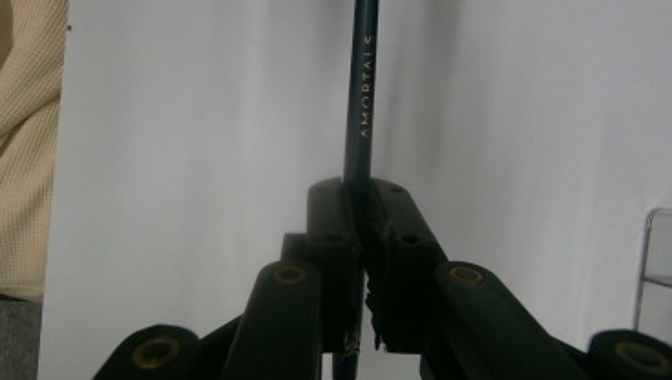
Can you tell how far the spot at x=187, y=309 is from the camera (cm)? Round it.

21 centimeters.

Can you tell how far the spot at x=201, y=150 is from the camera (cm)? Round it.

20 centimeters.

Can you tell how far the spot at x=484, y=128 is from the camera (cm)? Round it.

23 centimeters.

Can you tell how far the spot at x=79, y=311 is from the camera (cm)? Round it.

20 centimeters.

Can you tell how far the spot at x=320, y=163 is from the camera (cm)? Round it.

21 centimeters.

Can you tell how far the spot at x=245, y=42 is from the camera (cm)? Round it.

21 centimeters.

